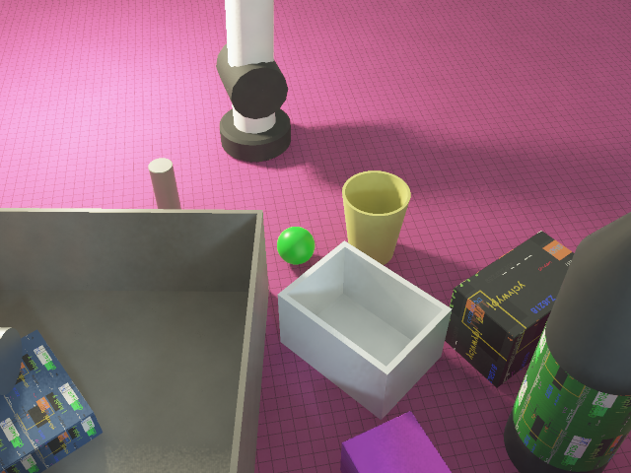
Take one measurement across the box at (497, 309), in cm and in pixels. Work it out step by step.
Real size ≈ 13.8 cm
Endpoints: (474, 368), (526, 240)
Size in the image = √((526 - 474)² + (368 - 240)²) = 138 px
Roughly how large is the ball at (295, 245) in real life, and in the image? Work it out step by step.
Real size ≈ 4.0 cm
Endpoints: (277, 245), (314, 245)
Size in the image = 314 - 277 = 37 px
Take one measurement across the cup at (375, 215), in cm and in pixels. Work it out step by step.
Real size ≈ 6.4 cm
Endpoints: (344, 206), (402, 223)
Size in the image = √((402 - 344)² + (223 - 206)²) = 60 px
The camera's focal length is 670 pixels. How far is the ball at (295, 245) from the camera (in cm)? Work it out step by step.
Depth = focal length · real size / size in the image = 670 · 4.0 / 37 = 72.4 cm
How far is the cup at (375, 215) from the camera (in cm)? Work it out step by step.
Depth = focal length · real size / size in the image = 670 · 6.4 / 60 = 71.5 cm
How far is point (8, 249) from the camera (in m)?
0.682
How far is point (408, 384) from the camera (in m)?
0.630
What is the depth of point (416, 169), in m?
0.876
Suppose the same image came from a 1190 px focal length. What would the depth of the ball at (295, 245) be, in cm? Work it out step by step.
Depth = focal length · real size / size in the image = 1190 · 4.0 / 37 = 128.6 cm
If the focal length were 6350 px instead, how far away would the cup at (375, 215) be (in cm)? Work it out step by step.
Depth = focal length · real size / size in the image = 6350 · 6.4 / 60 = 677.3 cm
